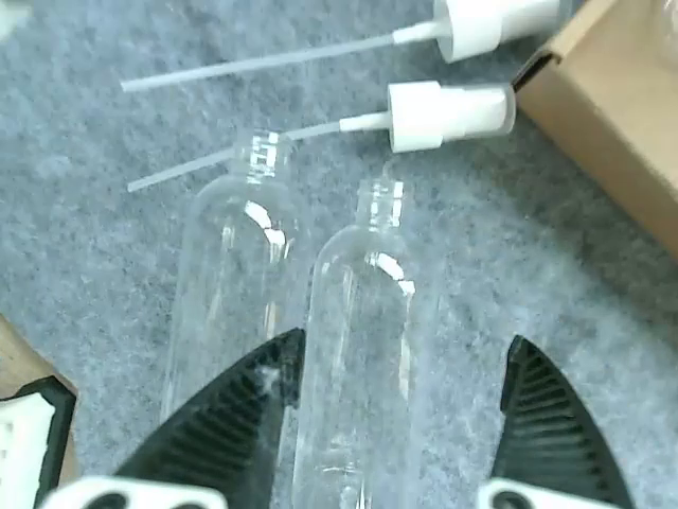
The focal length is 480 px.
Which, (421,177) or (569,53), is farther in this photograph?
(421,177)

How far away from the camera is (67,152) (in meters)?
0.179

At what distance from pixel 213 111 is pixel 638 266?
0.535ft

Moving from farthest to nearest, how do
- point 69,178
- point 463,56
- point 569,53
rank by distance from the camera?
point 69,178, point 463,56, point 569,53

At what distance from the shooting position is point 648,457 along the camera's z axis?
174 millimetres

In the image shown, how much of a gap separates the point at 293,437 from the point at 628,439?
0.123 metres

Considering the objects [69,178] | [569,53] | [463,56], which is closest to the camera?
[569,53]

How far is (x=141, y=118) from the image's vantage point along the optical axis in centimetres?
17.8

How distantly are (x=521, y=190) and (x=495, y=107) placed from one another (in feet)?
0.105

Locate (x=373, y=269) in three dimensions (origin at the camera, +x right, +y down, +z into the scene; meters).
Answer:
(0.008, 0.005, 0.175)

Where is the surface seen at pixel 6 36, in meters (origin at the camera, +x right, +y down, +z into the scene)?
(-0.130, -0.083, 0.179)

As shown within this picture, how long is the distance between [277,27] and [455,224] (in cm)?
9.6

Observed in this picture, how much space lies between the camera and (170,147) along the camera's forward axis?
0.582ft

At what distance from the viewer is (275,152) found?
0.175 metres

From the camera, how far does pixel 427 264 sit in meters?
0.174

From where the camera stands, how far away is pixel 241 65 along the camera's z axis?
17.5 cm

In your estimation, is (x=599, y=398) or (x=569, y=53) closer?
(x=569, y=53)

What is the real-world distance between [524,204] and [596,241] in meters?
0.028

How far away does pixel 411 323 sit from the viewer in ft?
0.576

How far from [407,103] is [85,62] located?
0.399ft

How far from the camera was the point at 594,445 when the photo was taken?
0.083 m

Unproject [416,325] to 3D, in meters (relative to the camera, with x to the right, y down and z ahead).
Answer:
(0.024, 0.026, 0.176)
